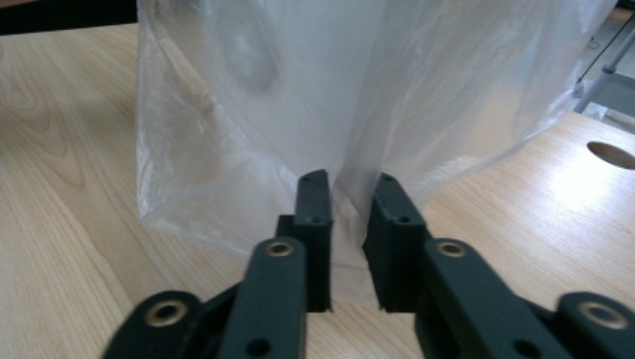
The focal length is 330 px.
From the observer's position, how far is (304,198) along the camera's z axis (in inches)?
3.43

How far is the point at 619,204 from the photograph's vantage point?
0.27 m

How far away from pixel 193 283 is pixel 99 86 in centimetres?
24.6

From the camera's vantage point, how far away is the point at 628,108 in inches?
56.15

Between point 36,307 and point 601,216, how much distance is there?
0.38m

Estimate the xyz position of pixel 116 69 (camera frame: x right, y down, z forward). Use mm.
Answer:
(-208, -114, 336)

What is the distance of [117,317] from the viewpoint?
0.15 m

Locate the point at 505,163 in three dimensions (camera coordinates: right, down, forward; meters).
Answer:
(0.174, -0.014, 0.299)

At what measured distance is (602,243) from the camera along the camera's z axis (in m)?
0.23

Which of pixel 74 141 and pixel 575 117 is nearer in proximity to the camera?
pixel 74 141

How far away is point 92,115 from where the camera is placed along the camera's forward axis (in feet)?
0.88

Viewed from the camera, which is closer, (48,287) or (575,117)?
(48,287)

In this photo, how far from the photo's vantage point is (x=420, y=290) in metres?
0.08

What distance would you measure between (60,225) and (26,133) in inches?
4.25

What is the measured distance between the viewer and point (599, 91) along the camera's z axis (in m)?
1.45

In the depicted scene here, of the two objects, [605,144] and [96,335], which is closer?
[96,335]

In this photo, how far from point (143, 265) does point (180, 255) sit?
0.062 feet
